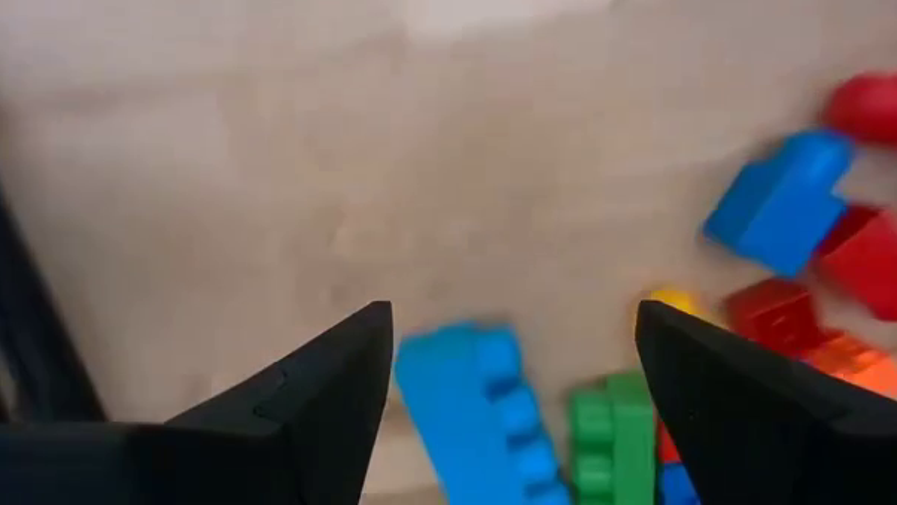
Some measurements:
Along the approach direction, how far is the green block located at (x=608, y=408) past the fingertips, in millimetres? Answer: 97
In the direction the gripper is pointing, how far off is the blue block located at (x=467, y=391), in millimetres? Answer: 97
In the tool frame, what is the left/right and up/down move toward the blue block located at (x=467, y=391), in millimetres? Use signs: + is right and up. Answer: (-10, -91)
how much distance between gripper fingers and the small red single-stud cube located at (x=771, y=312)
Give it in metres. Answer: 0.18
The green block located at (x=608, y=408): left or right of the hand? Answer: right
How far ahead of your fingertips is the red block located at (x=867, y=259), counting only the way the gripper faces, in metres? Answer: 0.10
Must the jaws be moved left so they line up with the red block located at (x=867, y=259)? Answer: no
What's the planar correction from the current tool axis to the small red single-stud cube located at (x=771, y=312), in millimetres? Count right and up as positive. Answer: (133, -52)
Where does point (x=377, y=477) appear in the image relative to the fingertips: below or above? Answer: below
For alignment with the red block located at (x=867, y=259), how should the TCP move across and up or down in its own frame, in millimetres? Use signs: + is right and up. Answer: (166, -23)
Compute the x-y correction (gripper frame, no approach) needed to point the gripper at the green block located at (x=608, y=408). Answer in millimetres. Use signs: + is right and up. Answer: (59, -102)
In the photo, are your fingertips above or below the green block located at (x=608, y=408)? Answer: above
